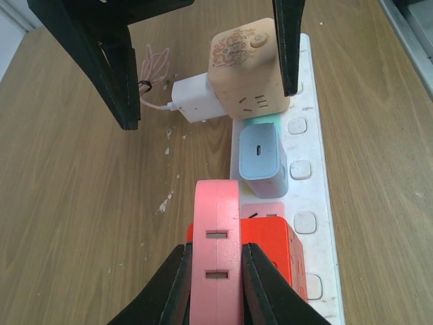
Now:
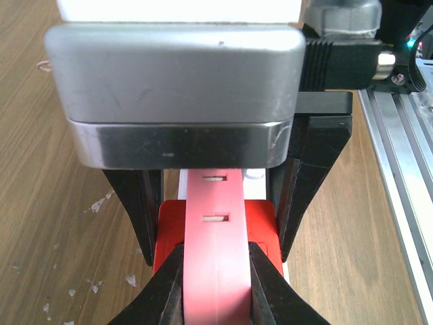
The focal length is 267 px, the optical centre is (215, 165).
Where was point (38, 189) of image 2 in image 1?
[121, 205]
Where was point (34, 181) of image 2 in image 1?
[117, 200]
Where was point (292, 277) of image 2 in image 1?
[343, 228]
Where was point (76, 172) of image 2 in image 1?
[143, 185]
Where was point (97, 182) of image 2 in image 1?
[159, 188]
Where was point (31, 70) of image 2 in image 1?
[94, 117]
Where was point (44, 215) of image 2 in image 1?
[129, 223]
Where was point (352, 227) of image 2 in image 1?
[403, 163]
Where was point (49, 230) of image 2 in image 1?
[135, 233]
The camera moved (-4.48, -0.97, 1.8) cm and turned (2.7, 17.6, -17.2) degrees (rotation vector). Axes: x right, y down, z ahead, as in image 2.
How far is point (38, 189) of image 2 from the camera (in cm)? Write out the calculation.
In image 1: (121, 205)
Lens distortion: small
Corrected for the turn = (121, 205) rotated by (-2.7, -17.6, 17.2) degrees = (2, 177)
Parallax in x = 2 - 38 = -36 px
Pixels from centre = 2 - 215 = -213 px
Depth = (focal length × move right - pixels from centre × move ahead) / parallax = (267 × (-4.48) - (-213) × 1.8) / (-36) = (-1196.16 - (-383.4)) / (-36) = -812.76 / (-36) = 22.6 cm
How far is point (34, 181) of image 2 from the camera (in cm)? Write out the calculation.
In image 1: (117, 200)
Lens distortion: small
Corrected for the turn = (117, 200) rotated by (-2.7, -17.6, 17.2) degrees = (-1, 170)
Parallax in x = -1 - 34 = -35 px
Pixels from centre = -1 - 215 = -216 px
Depth = (focal length × move right - pixels from centre × move ahead) / parallax = (267 × (-4.48) - (-216) × 1.8) / (-35) = (-1196.16 - (-388.8)) / (-35) = -807.36 / (-35) = 23.1 cm
